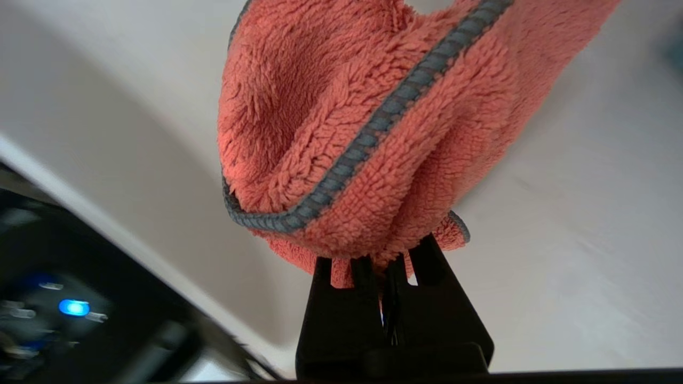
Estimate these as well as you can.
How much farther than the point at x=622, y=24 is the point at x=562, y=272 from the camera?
Looks like 10.0 cm.
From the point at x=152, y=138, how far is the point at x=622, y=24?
roughly 37.9 cm
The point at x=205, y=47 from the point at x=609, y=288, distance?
It's about 42.1 cm.
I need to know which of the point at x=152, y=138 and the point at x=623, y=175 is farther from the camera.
the point at x=152, y=138
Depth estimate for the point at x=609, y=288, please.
The depth is 28.1 cm.
